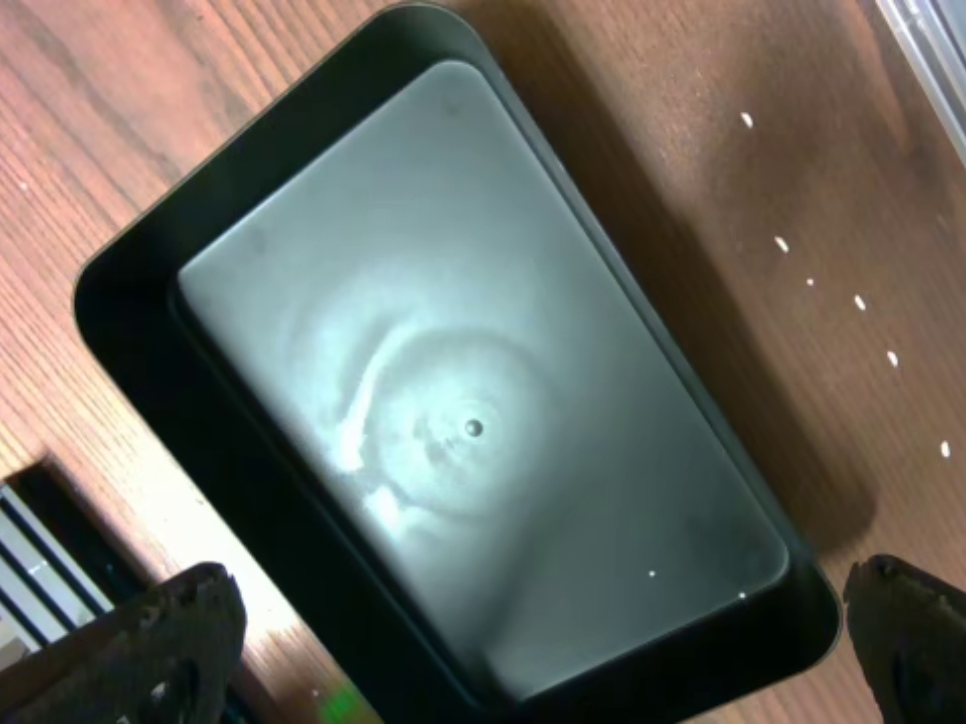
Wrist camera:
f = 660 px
Which way is the black tray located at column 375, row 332 from the gripper, left or right? Left!
Does the TCP fall short of the black tray after 10 centimetres along its heading? (Y/N) Y
